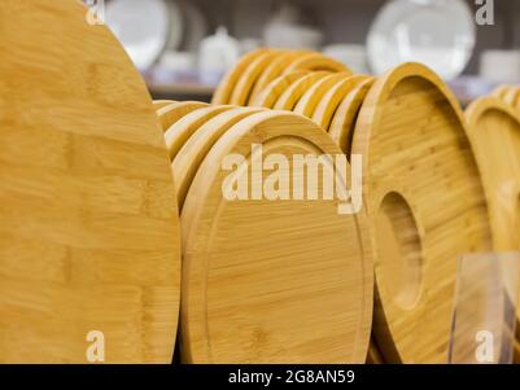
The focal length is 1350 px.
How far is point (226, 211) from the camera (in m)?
1.040
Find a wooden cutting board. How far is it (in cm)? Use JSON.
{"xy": [416, 209], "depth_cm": 131.8}
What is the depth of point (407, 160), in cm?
131.2
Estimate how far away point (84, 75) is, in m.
0.969
